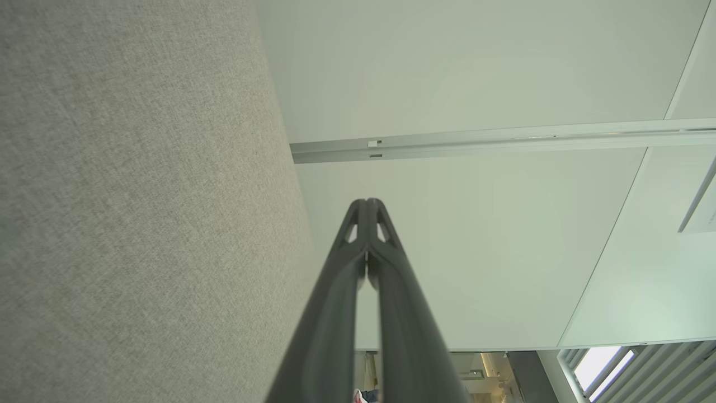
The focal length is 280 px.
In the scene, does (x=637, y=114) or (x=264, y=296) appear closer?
(x=264, y=296)

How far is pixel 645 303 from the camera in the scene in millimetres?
908

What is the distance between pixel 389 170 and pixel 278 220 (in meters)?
0.48

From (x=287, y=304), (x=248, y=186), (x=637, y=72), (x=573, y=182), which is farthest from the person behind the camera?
(x=573, y=182)

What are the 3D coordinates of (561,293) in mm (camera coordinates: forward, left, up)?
(921, -697, -360)

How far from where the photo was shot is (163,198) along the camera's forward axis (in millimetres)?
171

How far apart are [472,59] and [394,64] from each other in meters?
0.17

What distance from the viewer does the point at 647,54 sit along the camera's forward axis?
546 mm

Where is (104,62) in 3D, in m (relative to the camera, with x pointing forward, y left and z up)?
(0.136, 0.136, 0.067)

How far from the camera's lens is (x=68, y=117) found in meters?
0.12

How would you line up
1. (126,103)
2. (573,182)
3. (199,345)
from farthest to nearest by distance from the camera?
1. (573,182)
2. (199,345)
3. (126,103)

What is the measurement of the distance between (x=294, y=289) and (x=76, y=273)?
285 mm

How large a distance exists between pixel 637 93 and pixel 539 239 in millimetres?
446

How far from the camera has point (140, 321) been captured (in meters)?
0.15

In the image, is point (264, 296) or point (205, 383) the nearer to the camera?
point (205, 383)

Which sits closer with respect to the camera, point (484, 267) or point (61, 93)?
point (61, 93)

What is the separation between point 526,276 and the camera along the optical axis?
0.91m

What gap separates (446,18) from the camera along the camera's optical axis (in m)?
0.56

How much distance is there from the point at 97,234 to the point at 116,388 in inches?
3.35

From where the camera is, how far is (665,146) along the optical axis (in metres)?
0.64

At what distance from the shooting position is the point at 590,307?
93.8cm

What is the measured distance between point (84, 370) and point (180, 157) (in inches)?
5.11

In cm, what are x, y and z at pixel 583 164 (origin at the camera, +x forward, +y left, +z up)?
(68.9, -57.6, 6.5)
